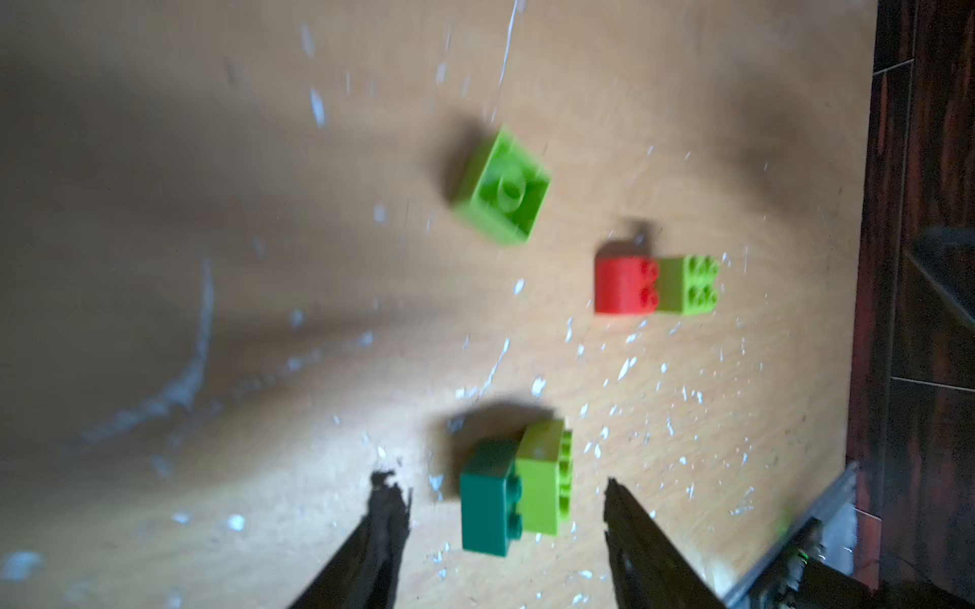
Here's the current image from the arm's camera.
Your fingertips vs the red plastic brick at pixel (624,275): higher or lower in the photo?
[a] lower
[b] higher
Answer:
a
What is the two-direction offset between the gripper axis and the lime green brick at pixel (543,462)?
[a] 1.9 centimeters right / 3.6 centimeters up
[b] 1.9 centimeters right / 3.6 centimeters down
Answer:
b
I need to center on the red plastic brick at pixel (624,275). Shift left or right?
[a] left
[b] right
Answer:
b
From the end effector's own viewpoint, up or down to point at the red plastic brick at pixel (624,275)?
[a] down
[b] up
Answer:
b
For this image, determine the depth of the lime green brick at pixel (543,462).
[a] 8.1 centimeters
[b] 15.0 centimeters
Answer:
b
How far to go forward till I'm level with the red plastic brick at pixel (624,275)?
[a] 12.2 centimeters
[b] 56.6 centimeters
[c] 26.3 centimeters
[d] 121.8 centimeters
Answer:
a
